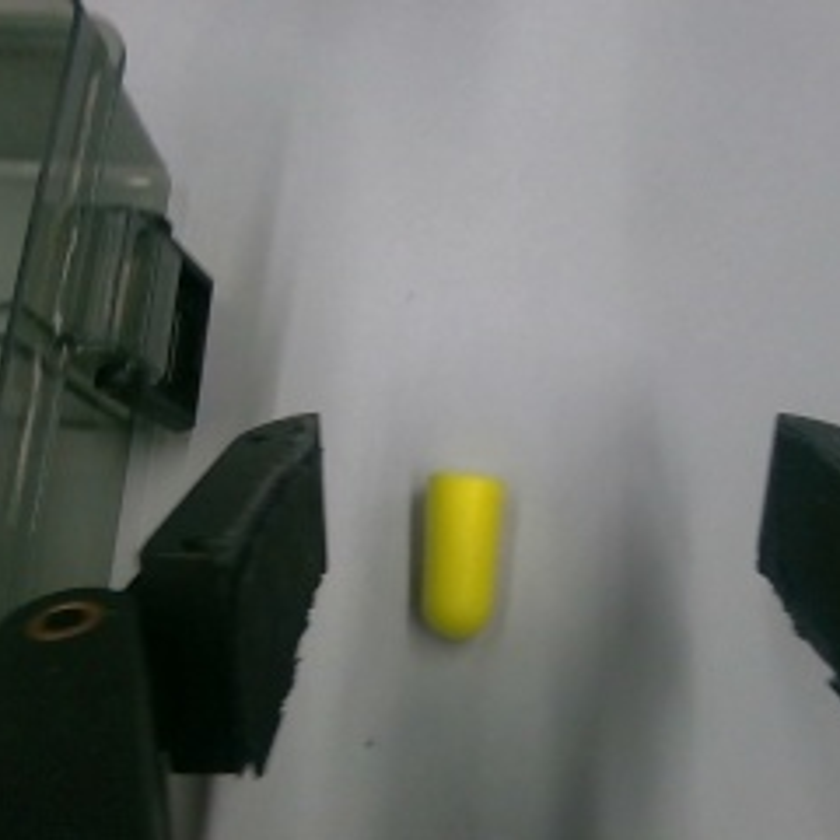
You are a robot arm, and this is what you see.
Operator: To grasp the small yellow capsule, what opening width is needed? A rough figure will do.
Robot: 0.01 m.
